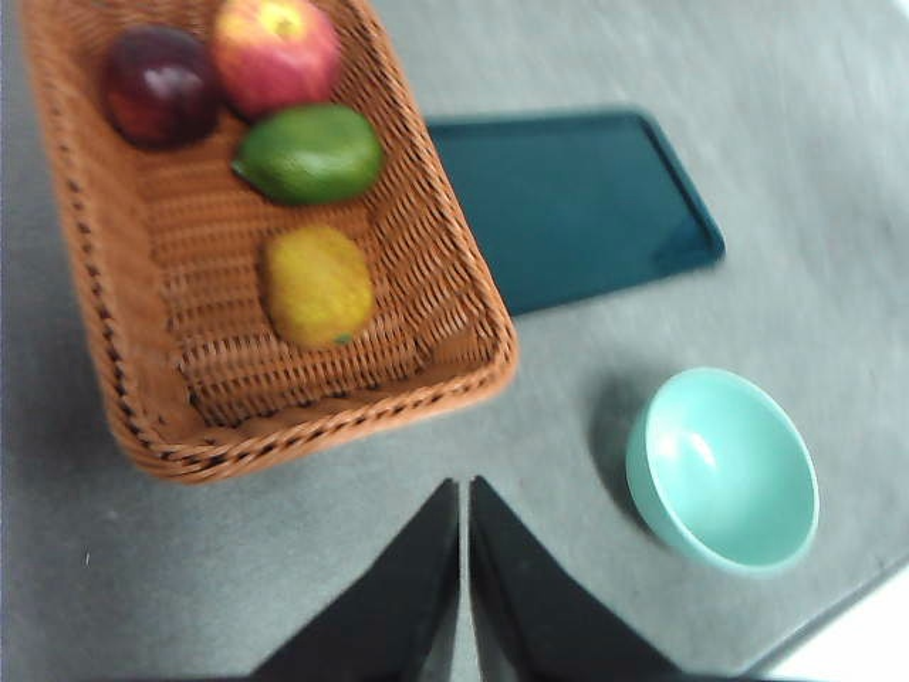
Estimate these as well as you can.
Input: After rotating the image 180 degrees, does the yellow fruit at column 316, row 284 appear to the left of the dark plum at column 159, row 87?
A: no B: yes
Output: B
Input: If this shot were printed on clear film and looked at from the front, would the dark plum at column 159, row 87 appear on the right or left of the yellow fruit at column 316, row 284?
A: left B: right
Output: A
